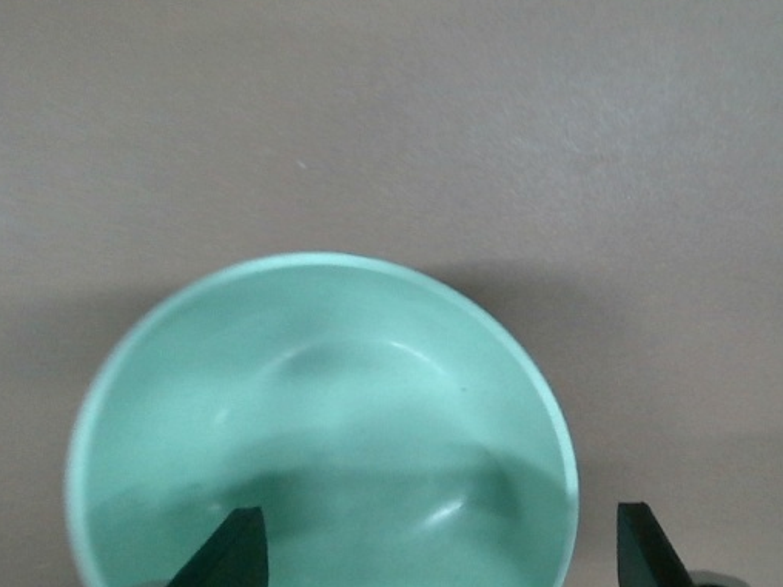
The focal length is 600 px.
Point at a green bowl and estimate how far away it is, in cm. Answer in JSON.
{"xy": [324, 436], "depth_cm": 19.9}
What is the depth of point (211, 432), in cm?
19.0
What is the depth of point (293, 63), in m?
0.190
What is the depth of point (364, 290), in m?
0.176
